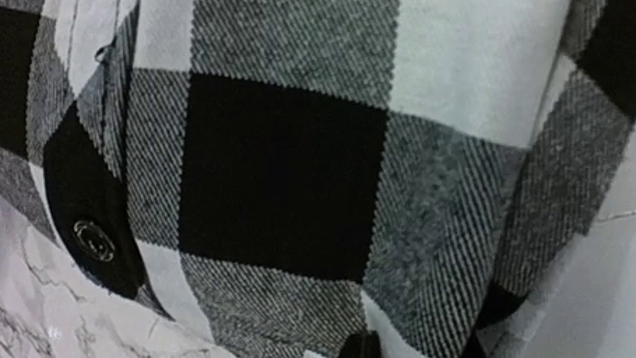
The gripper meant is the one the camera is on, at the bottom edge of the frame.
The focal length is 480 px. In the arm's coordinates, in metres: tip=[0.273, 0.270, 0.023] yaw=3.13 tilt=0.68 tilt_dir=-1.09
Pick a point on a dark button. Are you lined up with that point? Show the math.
Dark button: at (91, 237)
Where the gripper would land if lowered straight down: (394, 352)
Error right in the picture: about -0.059 m
Error up in the picture: about 0.023 m
Picture right, in the arm's axes = (cos(yaw), sin(yaw)) = (cos(3.13), sin(3.13)) = (-1.000, 0.012)
Picture up, in the arm's axes = (-sin(yaw), cos(yaw)) = (-0.012, -1.000)
Move = error right * picture right + error up * picture up = -0.059 * (-1.000, 0.012) + 0.023 * (-0.012, -1.000) = (0.059, -0.024) m
Goal = tip + move = (0.273, 0.270) + (0.059, -0.024) = (0.332, 0.246) m
Length of the move = sqrt(0.059^2 + (-0.024)^2) = 0.064 m
Lined up (within 0.02 m)? 0.064 >= 0.02, so no
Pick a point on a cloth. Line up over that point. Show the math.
Cloth: at (306, 42)
Where the gripper would land if lowered straight down: (394, 352)
Error right in the picture: about -0.007 m
Error up in the picture: about 0.061 m
Picture right, in the arm's axes = (cos(yaw), sin(yaw)) = (cos(3.13), sin(3.13)) = (-1.000, 0.012)
Picture up, in the arm's axes = (-sin(yaw), cos(yaw)) = (-0.012, -1.000)
Move = error right * picture right + error up * picture up = -0.007 * (-1.000, 0.012) + 0.061 * (-0.012, -1.000) = (0.006, -0.061) m
Goal = tip + move = (0.273, 0.270) + (0.006, -0.061) = (0.279, 0.209) m
Length of the move = sqrt(0.006^2 + (-0.061)^2) = 0.061 m
Lined up already (within 0.02 m)? 0.061 >= 0.02, so no
